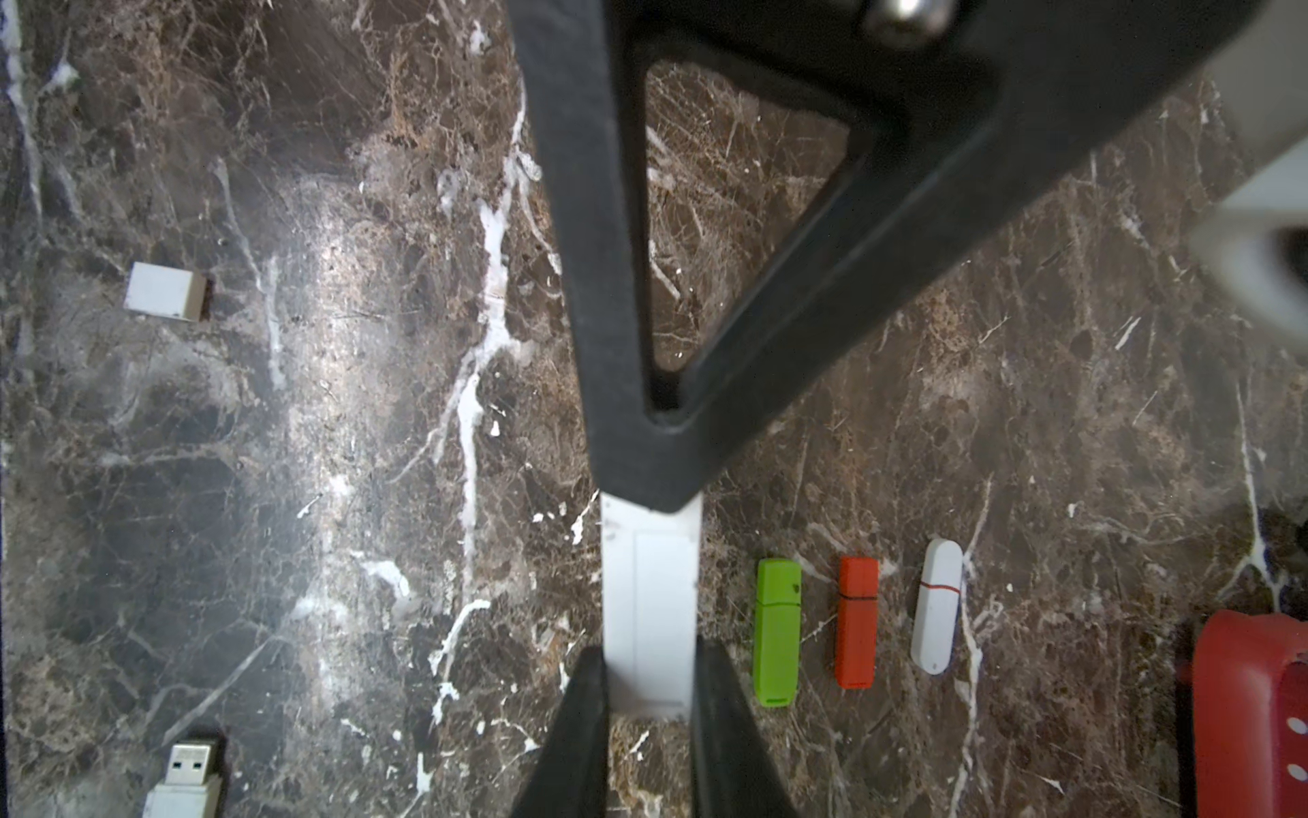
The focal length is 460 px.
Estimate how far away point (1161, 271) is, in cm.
27.4
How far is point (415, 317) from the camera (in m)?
0.185
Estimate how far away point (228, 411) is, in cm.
17.0
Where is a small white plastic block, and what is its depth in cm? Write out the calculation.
Location: (165, 291)
Edge pixels: (160, 316), (170, 267)
Size in the image = √((170 − 160)² + (316 − 267)²) = 50 px
Physical size ≈ 1.7 cm
Distance from the camera = focal length × physical size / size in the image = 460 × 1.7 / 50 = 15.6 cm
